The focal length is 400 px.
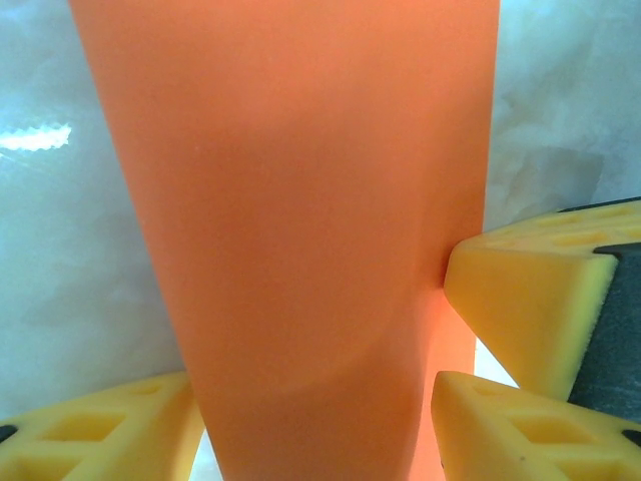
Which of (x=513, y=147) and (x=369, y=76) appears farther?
(x=513, y=147)

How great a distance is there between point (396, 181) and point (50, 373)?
0.081 m

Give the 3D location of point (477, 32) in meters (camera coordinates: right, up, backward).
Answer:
(0.035, 0.046, -0.085)

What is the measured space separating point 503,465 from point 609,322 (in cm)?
2.9

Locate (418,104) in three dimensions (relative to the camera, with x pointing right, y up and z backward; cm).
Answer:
(2.2, 2.9, -8.2)

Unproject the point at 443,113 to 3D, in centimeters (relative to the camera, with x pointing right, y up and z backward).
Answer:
(2.8, 2.9, -8.6)

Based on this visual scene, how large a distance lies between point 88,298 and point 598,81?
0.137 meters

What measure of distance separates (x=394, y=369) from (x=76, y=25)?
96 millimetres

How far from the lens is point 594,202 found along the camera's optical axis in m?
0.122

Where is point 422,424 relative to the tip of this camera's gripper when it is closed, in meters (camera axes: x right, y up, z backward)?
(0.031, -0.019, -0.022)

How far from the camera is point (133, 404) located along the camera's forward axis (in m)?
0.072

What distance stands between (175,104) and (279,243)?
0.030 meters

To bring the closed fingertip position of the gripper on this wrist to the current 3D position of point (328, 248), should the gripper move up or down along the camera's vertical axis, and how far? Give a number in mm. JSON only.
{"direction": "up", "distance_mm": 33}

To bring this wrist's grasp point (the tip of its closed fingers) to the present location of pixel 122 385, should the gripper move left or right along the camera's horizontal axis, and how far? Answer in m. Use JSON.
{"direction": "left", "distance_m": 0.040}

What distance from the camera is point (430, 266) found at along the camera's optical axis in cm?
9.7

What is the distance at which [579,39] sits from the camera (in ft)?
0.325

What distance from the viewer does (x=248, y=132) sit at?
0.223 ft

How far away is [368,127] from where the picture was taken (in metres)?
0.078

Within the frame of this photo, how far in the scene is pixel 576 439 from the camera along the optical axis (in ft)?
0.212

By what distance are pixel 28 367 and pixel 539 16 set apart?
0.446 ft

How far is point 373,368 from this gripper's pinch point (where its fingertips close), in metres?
0.014

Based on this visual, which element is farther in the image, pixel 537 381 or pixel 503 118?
pixel 503 118

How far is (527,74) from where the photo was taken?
97 mm

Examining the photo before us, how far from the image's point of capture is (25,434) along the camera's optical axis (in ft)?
0.202

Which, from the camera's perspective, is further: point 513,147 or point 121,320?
point 513,147
